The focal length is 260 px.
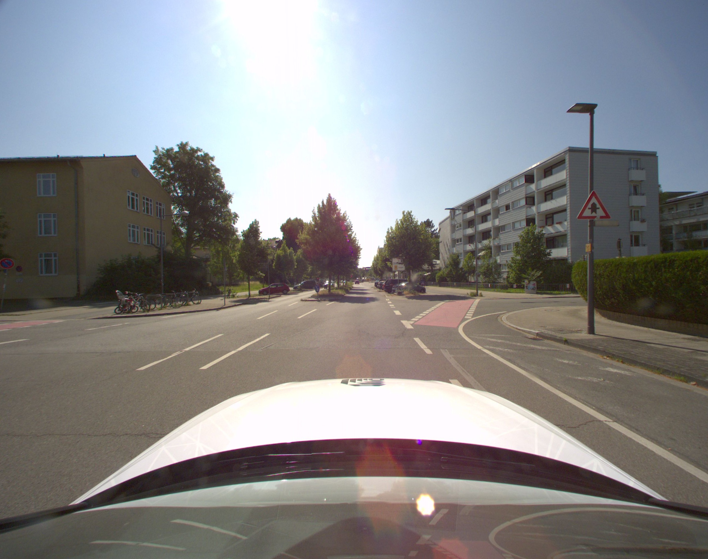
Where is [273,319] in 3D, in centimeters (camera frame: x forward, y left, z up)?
(1020, 328, -158)

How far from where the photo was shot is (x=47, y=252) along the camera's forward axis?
24.0 metres

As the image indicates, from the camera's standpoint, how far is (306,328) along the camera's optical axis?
8.40m

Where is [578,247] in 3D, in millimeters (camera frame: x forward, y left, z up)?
(26881, -22239, 3070)

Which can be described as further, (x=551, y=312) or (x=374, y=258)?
(x=374, y=258)

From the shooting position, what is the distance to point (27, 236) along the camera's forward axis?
79.1ft

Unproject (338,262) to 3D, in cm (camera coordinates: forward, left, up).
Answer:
(2523, 195, 141)

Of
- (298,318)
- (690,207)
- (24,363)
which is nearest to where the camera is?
(24,363)

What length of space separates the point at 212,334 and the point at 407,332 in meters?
5.60

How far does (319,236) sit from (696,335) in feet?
73.4

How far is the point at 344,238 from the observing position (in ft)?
80.8

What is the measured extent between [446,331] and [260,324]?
621 cm

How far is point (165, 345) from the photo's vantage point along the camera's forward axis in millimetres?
6407

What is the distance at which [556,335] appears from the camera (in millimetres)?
6838

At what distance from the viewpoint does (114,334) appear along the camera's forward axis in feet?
26.8

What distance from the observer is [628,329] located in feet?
22.9

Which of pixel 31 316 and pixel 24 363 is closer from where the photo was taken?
pixel 24 363

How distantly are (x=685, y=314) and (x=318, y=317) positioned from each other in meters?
10.5

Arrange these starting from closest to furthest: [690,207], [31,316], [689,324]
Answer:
[689,324], [31,316], [690,207]

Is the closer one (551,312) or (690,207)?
(551,312)

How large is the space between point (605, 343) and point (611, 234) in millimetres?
30691

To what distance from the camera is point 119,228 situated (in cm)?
2760

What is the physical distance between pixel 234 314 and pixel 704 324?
1539cm
